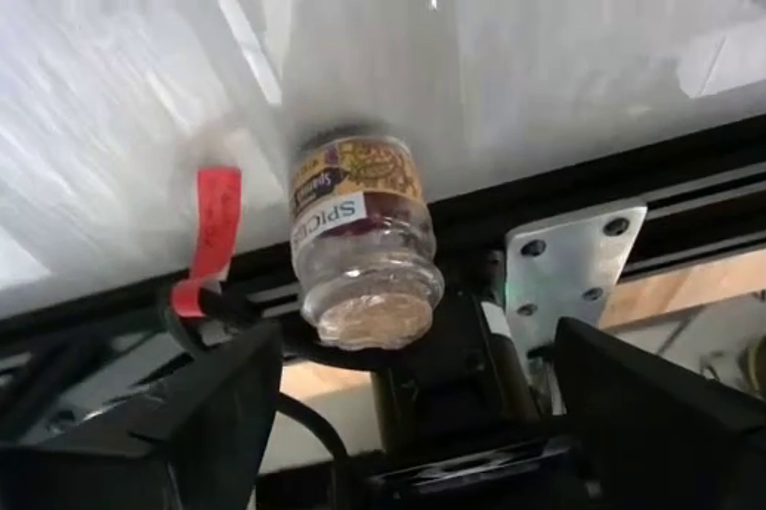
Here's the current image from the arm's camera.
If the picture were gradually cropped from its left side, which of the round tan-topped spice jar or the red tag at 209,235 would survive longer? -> the round tan-topped spice jar
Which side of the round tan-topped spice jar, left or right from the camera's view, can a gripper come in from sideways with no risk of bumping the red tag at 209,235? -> right
